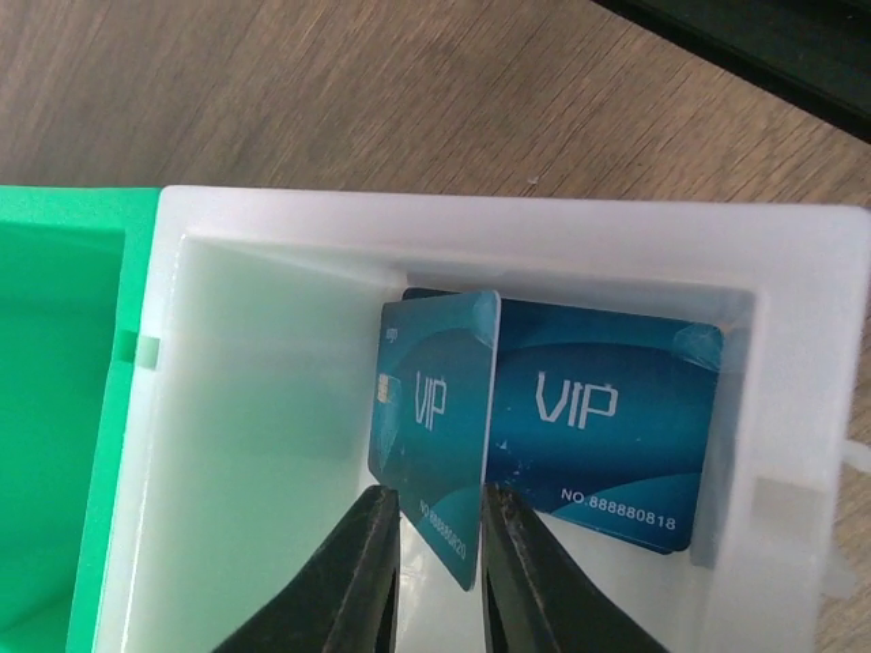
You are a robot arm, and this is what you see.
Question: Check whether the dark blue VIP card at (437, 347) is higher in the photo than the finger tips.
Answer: yep

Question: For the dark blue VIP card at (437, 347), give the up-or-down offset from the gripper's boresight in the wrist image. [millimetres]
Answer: 19 millimeters up

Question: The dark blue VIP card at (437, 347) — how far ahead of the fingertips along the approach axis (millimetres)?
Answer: 29 millimeters

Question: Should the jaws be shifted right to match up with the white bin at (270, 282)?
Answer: nope

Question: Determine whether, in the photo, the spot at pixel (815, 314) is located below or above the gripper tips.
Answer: above

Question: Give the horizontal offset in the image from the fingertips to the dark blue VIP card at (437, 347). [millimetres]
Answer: 1 millimeter to the left

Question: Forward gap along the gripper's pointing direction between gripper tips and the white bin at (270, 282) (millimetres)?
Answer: 47 millimeters

